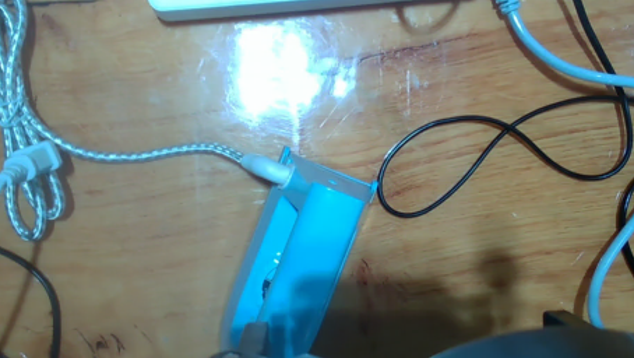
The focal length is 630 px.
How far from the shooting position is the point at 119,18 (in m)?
0.419

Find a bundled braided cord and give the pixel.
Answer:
(13,88)

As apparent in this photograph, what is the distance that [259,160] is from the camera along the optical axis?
38.1 centimetres

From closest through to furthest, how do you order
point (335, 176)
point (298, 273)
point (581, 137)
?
point (298, 273), point (335, 176), point (581, 137)

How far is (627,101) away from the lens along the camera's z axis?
0.427 metres

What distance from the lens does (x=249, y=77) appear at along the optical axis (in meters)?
0.423

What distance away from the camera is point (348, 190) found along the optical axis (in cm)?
35.5

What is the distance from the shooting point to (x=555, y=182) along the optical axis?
1.418ft

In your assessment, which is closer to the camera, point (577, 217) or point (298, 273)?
point (298, 273)

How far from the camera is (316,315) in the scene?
1.120 ft

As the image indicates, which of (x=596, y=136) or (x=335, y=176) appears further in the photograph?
(x=596, y=136)

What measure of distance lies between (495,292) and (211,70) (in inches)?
9.58

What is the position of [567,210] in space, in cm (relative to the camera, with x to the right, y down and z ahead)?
(16.8, 2.1, 43.3)

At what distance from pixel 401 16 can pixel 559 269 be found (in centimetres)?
20.1

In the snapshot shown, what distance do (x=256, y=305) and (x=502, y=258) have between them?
0.563 feet

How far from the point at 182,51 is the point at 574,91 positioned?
0.264 meters

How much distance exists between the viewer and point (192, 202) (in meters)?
0.425

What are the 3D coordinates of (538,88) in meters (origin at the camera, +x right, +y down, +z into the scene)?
(0.148, -0.060, 0.429)
